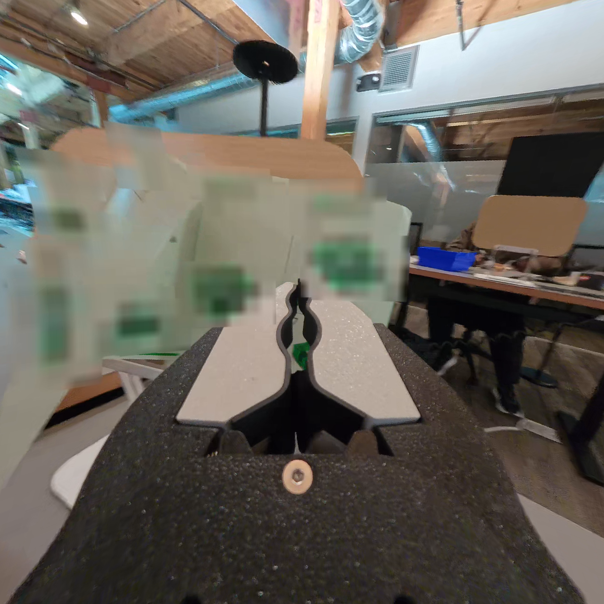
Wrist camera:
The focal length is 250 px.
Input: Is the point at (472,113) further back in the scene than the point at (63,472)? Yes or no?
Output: Yes.
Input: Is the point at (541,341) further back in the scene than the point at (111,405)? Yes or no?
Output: Yes.
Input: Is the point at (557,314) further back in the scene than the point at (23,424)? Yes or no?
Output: Yes.
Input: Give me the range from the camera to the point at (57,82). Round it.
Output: 448 cm.
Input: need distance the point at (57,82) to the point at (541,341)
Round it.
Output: 838 cm.
